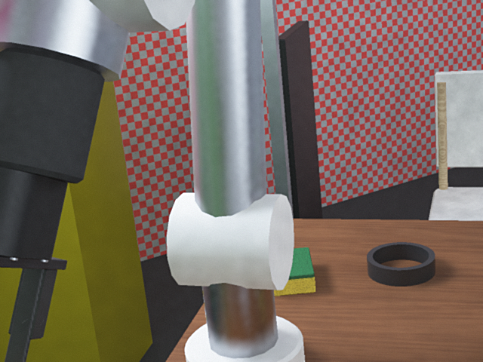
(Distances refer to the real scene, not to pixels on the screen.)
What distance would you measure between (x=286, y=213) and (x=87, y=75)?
454 millimetres

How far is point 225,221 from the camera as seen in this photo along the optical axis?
2.696 feet

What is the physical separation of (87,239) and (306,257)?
1.35 meters

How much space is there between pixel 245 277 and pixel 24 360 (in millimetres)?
372

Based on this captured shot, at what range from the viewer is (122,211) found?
8.452ft

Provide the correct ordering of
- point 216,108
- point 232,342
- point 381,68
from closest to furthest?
1. point 216,108
2. point 232,342
3. point 381,68

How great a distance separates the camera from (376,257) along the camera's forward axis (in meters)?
1.13

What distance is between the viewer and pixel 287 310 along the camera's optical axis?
1.03 m

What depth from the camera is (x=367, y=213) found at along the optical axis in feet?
12.37

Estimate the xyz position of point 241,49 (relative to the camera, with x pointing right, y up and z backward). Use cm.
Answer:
(0.0, 13.1, -80.3)

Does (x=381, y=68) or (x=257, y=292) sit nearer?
(x=257, y=292)

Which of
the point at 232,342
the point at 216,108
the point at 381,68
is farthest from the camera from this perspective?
the point at 381,68

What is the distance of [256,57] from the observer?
0.82 meters

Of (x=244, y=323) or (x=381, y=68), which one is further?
(x=381, y=68)

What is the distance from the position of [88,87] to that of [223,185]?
15.21 inches

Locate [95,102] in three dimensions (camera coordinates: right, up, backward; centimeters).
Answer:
(-8.2, 4.4, -45.1)

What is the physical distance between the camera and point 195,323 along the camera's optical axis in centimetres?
102.4

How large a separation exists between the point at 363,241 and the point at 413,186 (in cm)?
291.0

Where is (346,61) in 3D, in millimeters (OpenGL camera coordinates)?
(488, 559, -3763)

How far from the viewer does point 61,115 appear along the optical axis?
0.43m

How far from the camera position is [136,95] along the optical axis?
3.30 meters

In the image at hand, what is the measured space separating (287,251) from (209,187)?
0.12m
